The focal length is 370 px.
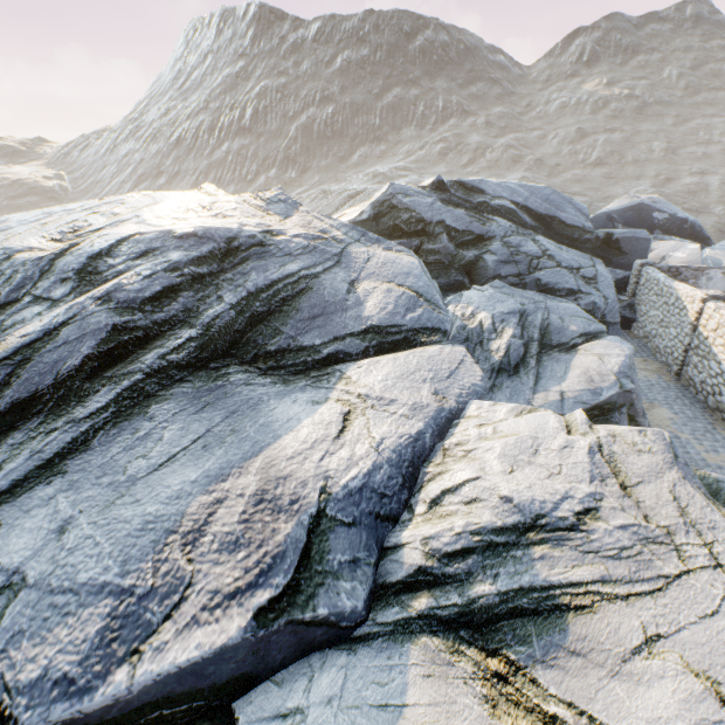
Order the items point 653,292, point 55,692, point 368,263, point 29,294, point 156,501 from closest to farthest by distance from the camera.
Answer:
point 55,692 < point 156,501 < point 29,294 < point 368,263 < point 653,292

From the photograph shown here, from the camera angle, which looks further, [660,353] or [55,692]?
[660,353]

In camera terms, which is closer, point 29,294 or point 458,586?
point 458,586

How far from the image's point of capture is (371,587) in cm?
496

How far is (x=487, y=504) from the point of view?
5320 millimetres

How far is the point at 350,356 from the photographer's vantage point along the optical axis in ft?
31.1

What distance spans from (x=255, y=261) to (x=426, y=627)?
30.8 feet

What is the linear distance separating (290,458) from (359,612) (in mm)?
2421

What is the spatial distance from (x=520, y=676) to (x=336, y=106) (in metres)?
92.6

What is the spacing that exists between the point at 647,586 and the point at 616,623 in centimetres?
59

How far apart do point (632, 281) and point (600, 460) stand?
682 inches

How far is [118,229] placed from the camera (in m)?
10.0

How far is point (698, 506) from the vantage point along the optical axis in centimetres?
476

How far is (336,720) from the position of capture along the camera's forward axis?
13.2ft

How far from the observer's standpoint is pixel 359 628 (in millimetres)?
4798

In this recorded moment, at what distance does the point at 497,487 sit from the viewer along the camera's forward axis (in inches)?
214

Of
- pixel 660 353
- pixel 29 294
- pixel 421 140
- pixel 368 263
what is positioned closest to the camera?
pixel 29 294

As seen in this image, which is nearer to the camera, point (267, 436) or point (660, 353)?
point (267, 436)

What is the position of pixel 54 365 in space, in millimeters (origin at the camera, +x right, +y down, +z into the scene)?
(-5813, 54, 7039)

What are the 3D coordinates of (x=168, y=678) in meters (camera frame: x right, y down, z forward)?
(-2.03, 3.32, 3.91)

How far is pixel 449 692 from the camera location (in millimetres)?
4047

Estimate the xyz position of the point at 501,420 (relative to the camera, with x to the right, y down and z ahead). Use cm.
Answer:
(251, 105, 678)

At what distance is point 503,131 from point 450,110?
12.8 m
